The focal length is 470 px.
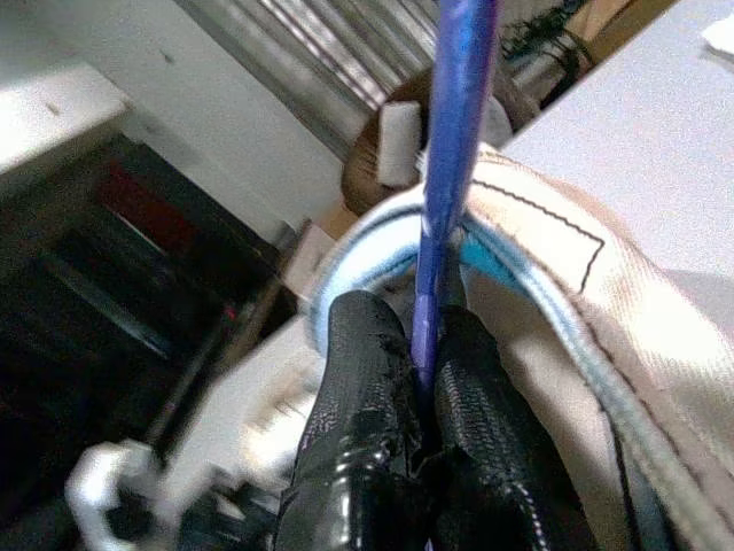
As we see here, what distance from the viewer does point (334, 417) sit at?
61mm

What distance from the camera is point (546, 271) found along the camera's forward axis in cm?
8.3

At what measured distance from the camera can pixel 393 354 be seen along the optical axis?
71mm

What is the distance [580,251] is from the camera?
9.1 cm

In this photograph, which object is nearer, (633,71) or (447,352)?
(447,352)

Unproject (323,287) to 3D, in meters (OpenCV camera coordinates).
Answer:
(-0.012, 0.005, 0.136)

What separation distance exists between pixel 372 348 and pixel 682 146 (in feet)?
1.297

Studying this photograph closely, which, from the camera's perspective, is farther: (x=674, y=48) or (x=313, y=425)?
(x=674, y=48)

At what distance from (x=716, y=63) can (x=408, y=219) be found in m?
0.447

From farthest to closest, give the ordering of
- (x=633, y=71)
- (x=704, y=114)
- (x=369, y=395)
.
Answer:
1. (x=633, y=71)
2. (x=704, y=114)
3. (x=369, y=395)

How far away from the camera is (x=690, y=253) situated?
0.290 metres

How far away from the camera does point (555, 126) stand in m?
0.562

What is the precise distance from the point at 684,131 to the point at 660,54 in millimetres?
159

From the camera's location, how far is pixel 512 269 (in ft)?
0.290

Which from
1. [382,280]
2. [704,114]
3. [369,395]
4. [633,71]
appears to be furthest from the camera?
[633,71]

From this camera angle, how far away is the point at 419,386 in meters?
0.072

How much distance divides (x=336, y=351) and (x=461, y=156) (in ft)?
0.115

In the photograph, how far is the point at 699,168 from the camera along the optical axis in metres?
0.331

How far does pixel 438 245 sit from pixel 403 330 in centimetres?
1.7

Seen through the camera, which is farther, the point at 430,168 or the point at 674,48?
the point at 674,48

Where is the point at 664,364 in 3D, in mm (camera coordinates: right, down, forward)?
(55, 17, 84)

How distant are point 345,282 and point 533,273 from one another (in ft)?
0.179

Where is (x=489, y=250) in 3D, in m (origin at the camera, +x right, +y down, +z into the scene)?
(0.024, -0.004, 0.090)
